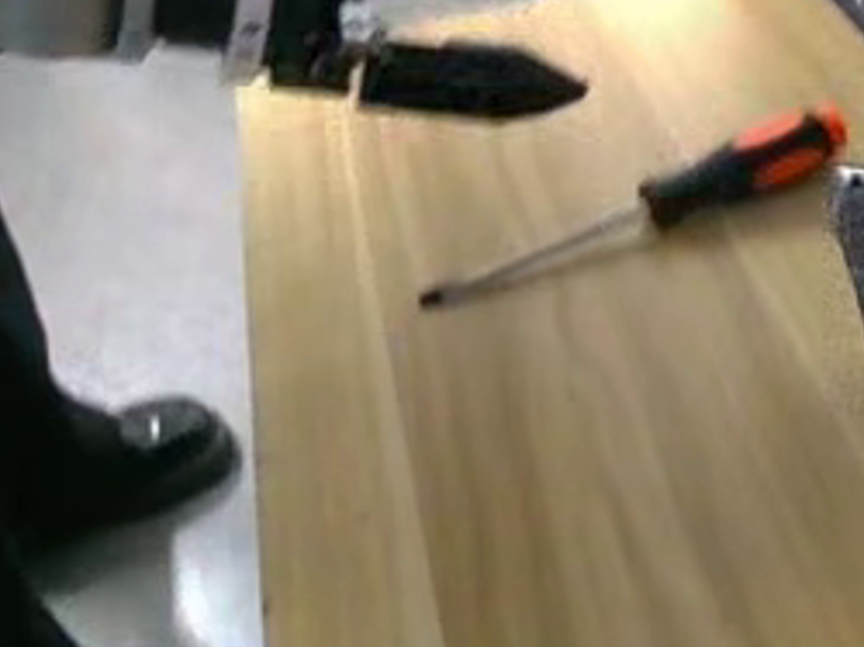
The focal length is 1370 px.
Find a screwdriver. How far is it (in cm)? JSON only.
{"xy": [772, 157], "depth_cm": 53.4}
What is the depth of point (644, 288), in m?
0.507
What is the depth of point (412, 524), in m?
0.445
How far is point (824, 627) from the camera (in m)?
0.372
